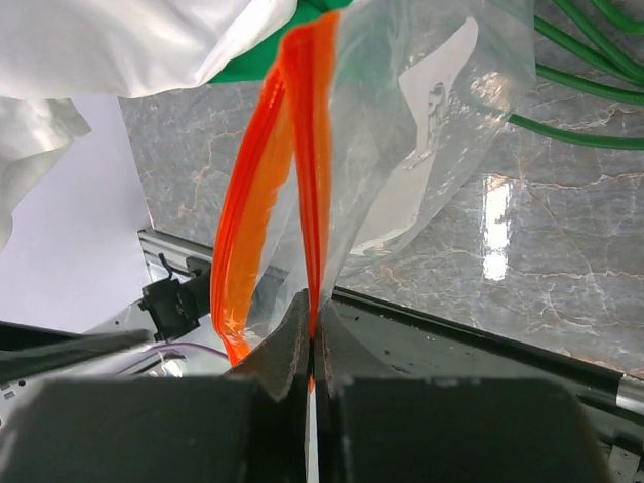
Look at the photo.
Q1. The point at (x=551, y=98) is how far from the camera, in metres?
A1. 0.268 metres.

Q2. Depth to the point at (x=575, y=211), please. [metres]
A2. 0.280 metres.

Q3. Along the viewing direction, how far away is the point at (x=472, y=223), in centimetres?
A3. 33.6 centimetres.

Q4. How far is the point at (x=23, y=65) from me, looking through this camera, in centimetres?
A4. 25.6 centimetres.

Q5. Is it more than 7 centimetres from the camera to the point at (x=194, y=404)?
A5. No.

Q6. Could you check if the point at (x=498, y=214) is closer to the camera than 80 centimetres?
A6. Yes.

